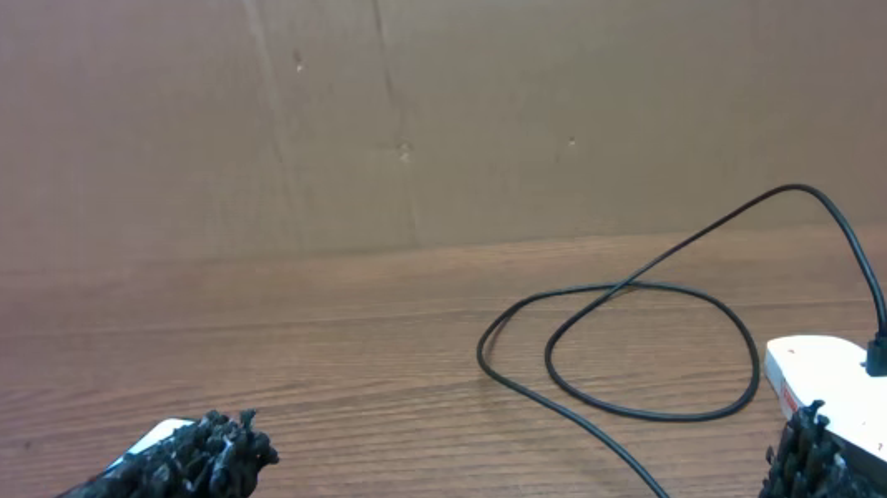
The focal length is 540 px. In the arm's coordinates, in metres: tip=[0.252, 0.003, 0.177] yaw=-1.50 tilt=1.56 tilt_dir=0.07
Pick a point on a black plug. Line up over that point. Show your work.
Black plug: pixel (881, 362)
Spot straight below the gripper: below the picture
Gap right in the picture ≈ 0.185 m
Gap up in the picture ≈ 0.163 m
Picture right, in the arm's axes = (cos(yaw), sin(yaw)) = (cos(-1.50), sin(-1.50)) = (0.071, -0.997)
Picture up, in the arm's axes = (-sin(yaw), cos(yaw)) = (0.997, 0.071)
Move = gap right · picture right + gap up · picture up = 0.185 · (0.071, -0.997) + 0.163 · (0.997, 0.071) = (0.176, -0.173) m
New position = tip + move = (0.252, 0.003) + (0.176, -0.173) = (0.428, -0.170) m
Length of the move = √(0.176² + (-0.173)²) = 0.247 m
Lined up before moving (within 0.02 m)? 0.247 ≥ 0.02, so no
